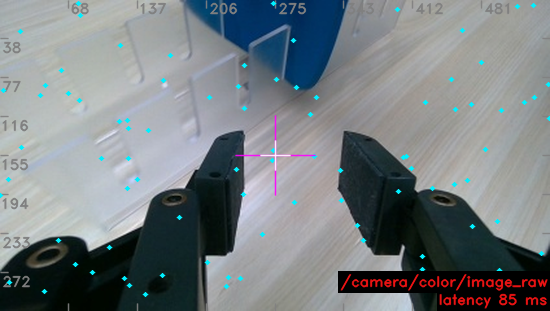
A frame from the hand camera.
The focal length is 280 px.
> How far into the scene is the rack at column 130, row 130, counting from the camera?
around 4.9 in
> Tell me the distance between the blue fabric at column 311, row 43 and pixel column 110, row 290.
around 6.2 in
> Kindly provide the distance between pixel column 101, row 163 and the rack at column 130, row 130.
around 0.8 in
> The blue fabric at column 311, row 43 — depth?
around 6.7 in
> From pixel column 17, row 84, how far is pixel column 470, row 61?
around 13.2 in
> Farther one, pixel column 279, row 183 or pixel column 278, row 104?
pixel column 278, row 104
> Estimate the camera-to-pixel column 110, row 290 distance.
around 2.5 in
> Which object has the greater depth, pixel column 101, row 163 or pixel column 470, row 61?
pixel column 470, row 61
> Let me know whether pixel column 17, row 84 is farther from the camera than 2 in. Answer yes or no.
yes
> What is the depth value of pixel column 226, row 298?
around 5.6 in
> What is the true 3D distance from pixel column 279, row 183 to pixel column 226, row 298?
around 2.9 in
